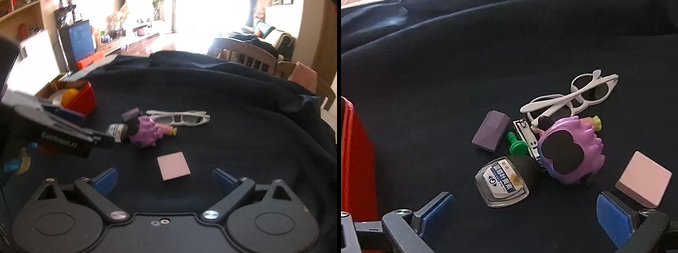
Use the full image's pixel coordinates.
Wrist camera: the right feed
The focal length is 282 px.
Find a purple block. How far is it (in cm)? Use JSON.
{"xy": [491, 129], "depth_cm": 24.7}
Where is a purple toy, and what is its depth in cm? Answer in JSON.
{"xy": [572, 155], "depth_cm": 20.2}
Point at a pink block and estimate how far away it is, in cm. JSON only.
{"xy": [643, 177], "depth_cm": 23.1}
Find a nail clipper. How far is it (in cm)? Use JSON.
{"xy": [527, 138], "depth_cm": 25.0}
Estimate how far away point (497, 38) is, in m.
0.317
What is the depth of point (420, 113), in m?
0.267
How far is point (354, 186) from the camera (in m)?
0.165
